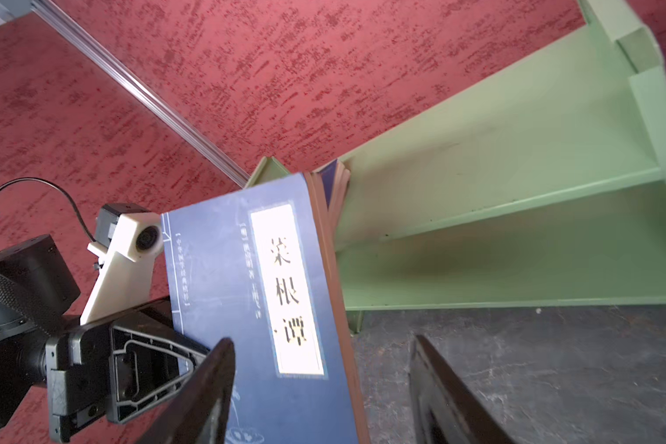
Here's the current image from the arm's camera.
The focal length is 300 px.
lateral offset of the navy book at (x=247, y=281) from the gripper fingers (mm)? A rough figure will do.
left by 41mm
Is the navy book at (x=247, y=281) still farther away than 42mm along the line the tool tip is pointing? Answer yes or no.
yes
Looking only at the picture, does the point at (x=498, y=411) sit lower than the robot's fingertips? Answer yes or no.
yes
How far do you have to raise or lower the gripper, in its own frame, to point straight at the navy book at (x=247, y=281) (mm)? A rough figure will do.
down by 45mm
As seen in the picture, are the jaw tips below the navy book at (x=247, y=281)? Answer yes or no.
yes
